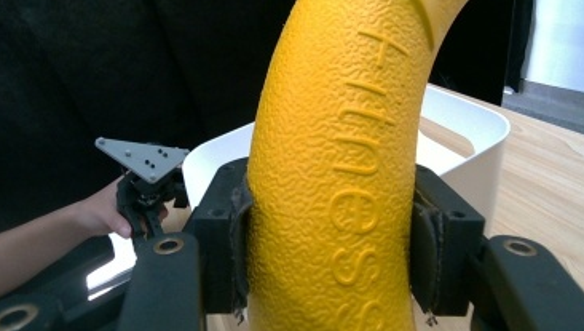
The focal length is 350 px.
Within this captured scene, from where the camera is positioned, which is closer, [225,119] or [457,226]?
[457,226]

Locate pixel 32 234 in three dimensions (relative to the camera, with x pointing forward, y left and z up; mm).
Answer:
(443, 333, -88)

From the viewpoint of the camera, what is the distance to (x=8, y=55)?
1027mm

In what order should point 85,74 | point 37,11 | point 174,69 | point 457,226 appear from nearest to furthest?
1. point 457,226
2. point 37,11
3. point 85,74
4. point 174,69

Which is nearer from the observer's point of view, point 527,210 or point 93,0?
point 527,210

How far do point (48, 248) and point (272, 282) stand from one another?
0.492 metres

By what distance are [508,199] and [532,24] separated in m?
1.619

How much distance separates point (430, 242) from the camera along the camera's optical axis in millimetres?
76

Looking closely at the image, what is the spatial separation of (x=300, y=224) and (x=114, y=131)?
1.353m

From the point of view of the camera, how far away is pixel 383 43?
75 millimetres

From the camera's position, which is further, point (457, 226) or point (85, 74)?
point (85, 74)

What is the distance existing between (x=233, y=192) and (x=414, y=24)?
0.185 feet

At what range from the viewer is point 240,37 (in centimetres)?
129.8

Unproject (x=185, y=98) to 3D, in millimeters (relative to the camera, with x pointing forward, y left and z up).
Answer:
(1309, 400, 253)

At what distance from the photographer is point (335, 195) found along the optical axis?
7.3cm

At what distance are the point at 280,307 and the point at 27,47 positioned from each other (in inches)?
51.23

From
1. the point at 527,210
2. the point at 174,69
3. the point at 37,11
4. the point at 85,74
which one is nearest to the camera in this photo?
the point at 527,210

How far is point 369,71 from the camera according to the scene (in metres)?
0.075

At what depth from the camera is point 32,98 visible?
110.6 cm

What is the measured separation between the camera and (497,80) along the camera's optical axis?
1406 millimetres

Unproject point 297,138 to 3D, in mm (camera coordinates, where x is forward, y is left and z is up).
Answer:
(76, -1, 6)

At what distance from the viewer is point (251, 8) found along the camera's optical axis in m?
1.271
